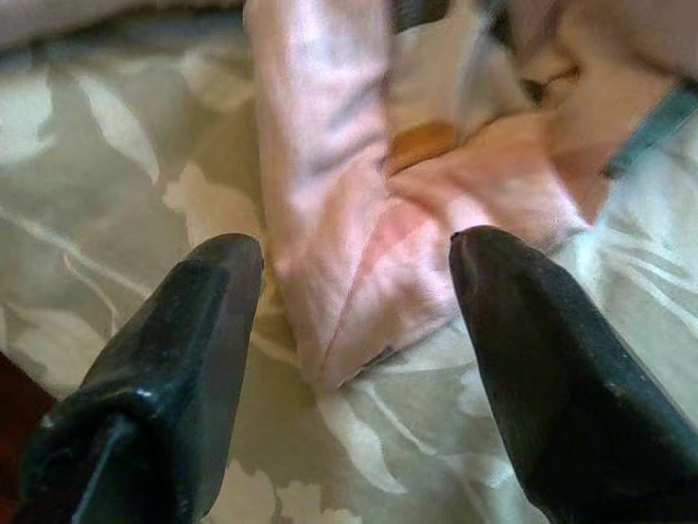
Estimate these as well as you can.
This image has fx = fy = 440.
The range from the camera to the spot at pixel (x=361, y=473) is 123 mm.
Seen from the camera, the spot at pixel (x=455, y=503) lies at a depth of 119 mm.
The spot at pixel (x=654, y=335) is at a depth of 131 mm.
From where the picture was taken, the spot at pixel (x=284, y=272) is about 119 mm away.
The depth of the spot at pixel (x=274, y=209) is 121 mm.
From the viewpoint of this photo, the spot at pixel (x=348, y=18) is 115 mm away.
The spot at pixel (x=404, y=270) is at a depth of 116 mm.
